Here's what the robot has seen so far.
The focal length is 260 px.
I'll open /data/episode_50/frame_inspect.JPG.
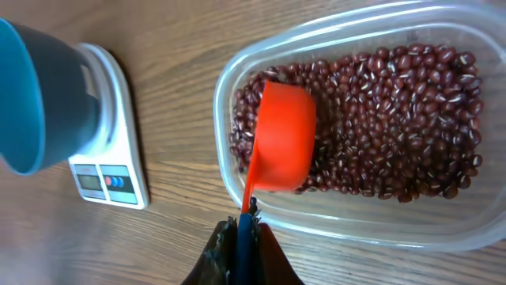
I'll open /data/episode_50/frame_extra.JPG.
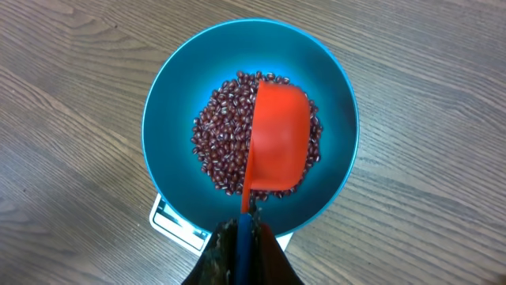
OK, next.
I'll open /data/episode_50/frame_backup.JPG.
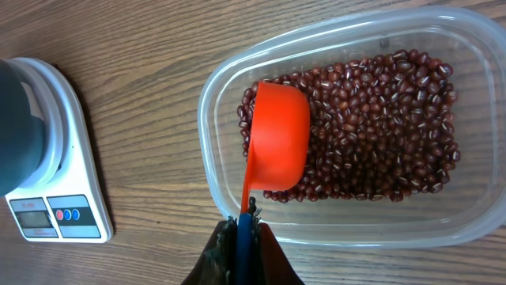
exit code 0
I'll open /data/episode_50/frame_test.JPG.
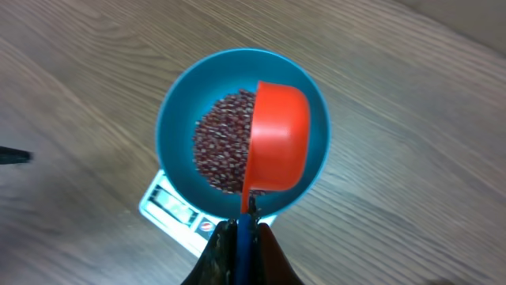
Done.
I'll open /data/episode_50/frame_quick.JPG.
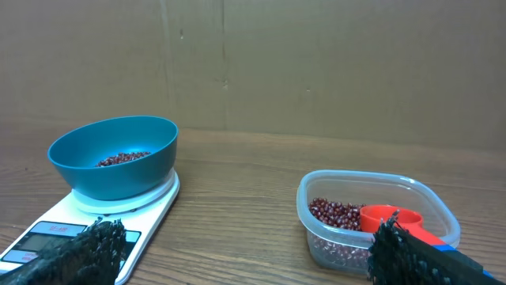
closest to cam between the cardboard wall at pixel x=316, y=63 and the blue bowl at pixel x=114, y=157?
The blue bowl is closest.

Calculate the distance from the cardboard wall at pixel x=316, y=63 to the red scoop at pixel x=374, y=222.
My estimate is 36.9 cm.

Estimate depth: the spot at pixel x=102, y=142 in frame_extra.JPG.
About 33.6 cm from the camera.

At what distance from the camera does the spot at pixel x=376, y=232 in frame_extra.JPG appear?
It's about 26.4 cm away.

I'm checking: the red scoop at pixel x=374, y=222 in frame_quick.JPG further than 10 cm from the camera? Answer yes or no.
Yes.

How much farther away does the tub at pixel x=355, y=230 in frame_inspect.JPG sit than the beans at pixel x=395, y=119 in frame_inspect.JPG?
Approximately 5.5 cm.

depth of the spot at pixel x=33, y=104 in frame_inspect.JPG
Roughly 35.0 cm.

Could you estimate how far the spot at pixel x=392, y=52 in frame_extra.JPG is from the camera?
27.0 cm or so.

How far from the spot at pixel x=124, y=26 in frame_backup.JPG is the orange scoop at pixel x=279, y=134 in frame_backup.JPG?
About 21.9 cm apart.

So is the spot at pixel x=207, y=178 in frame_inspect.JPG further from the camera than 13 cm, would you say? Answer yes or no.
Yes.

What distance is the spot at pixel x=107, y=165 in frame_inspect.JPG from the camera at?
Roughly 34.5 cm.

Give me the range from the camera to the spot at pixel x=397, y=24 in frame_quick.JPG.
Estimated at 49.2 cm.

